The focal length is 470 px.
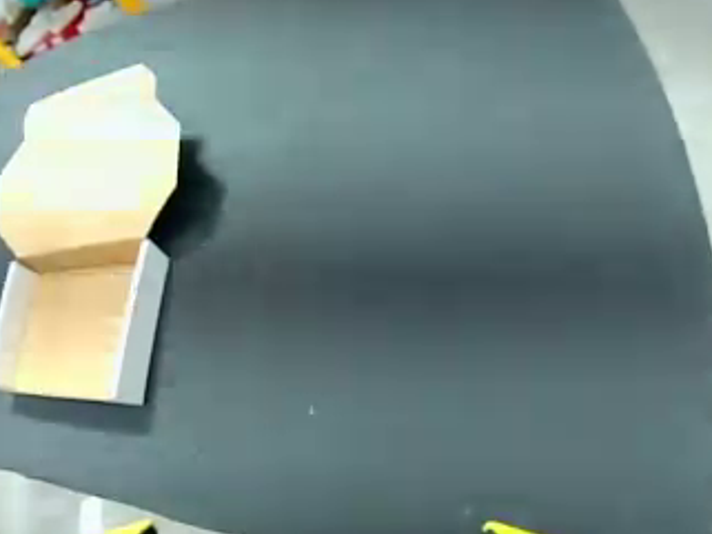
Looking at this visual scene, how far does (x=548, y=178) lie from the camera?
383mm

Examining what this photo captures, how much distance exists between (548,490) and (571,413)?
59mm

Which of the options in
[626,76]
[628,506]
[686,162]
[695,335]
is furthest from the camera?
[626,76]

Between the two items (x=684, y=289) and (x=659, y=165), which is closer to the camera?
(x=684, y=289)

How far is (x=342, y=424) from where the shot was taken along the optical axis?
33.2cm

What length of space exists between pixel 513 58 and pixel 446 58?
0.071 metres

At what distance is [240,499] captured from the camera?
1.054 ft

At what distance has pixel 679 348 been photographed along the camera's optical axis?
0.309 meters

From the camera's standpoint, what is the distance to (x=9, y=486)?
1.150 meters

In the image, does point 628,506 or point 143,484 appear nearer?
point 628,506

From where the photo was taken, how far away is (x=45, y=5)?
203.2cm

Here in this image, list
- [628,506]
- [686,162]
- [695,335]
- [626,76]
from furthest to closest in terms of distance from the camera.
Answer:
[626,76], [686,162], [695,335], [628,506]

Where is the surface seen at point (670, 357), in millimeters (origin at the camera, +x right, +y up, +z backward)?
(256, -59, -308)

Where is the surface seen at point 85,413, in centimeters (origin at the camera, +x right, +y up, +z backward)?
(-25.8, -13.2, -37.3)

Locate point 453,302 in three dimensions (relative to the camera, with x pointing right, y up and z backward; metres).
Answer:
(0.076, -0.026, -0.354)

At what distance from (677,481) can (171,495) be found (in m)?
0.417

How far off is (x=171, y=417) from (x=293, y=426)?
11.1 centimetres

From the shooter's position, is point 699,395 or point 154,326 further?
point 154,326

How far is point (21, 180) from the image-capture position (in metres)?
0.414

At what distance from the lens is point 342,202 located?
0.405m

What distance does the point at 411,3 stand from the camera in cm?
50.3

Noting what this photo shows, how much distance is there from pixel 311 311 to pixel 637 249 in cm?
28.3

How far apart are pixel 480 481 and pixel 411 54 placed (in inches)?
16.46
